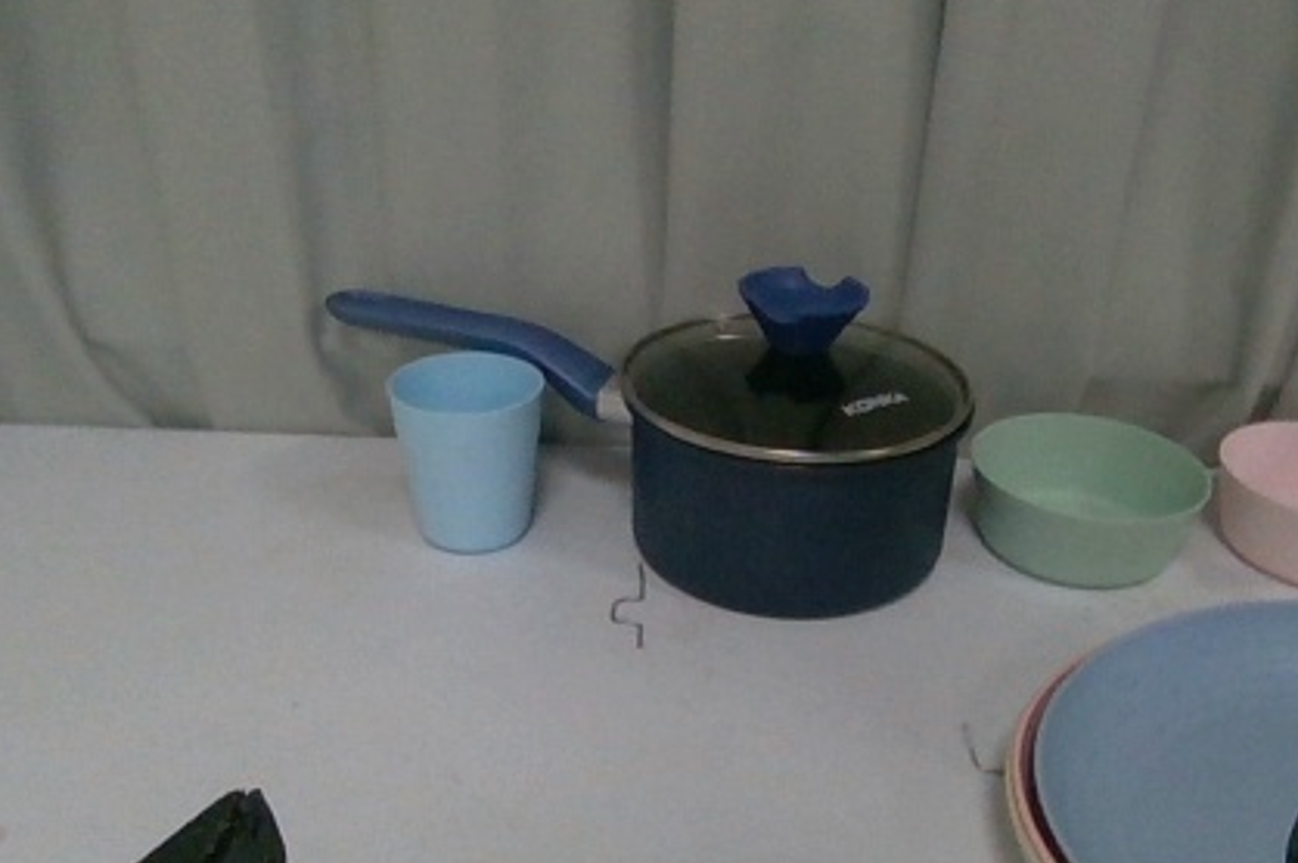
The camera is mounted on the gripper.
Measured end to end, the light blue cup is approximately 4.1 inches.
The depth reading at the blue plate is 19.6 inches.
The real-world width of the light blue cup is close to 2.5 inches.
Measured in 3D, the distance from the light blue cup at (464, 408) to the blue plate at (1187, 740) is 14.7 inches.
